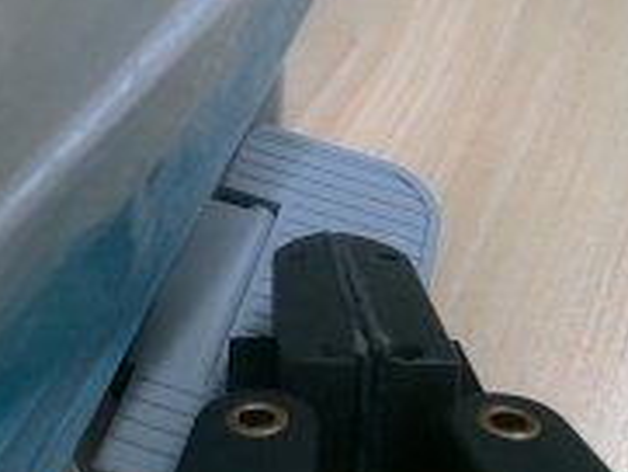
Estimate depth: the ribbed grey pedal located at (348,189). Give it in cm.
Answer: 13.3 cm
How far does the point at (442,57) sit from the point at (383,366), in cm?
Answer: 11.6 cm
10 cm — is the point at (425,22) closer than that to the camera? Write 1 for yes and 0 for no.
Answer: 0
Compare the point at (383,366) with the point at (619,435): which one is closer to the camera?
Answer: the point at (383,366)
I want to know how far the point at (112,345) is from the camera. Give it in cm.
Answer: 9.3 cm
Distance from the ribbed grey pedal located at (348,189) to the point at (112,345), in cm?
Answer: 5.5 cm
How far is the point at (459,81) from me, looking through this camera, in cm?
Answer: 17.0 cm
Tell me the distance between the camera and the point at (345,95). Give it in cm.
Answer: 16.8 cm
